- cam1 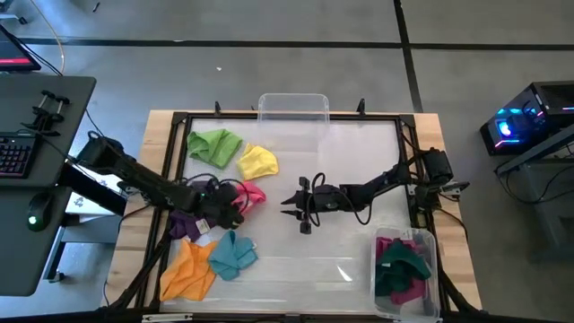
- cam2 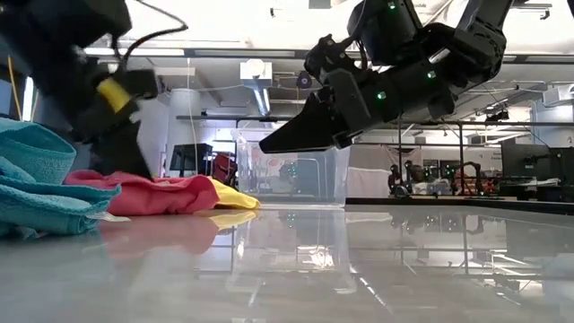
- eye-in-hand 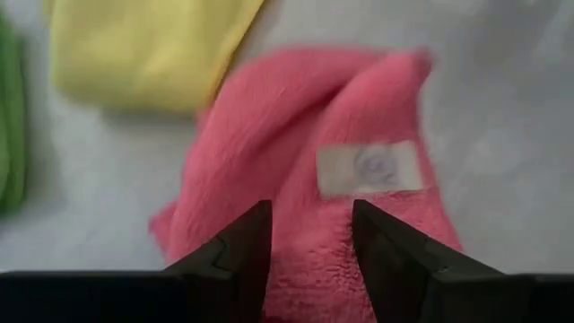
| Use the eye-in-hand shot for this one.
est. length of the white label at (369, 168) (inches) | 1.7 |
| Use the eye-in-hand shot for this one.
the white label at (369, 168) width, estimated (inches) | 0.8 |
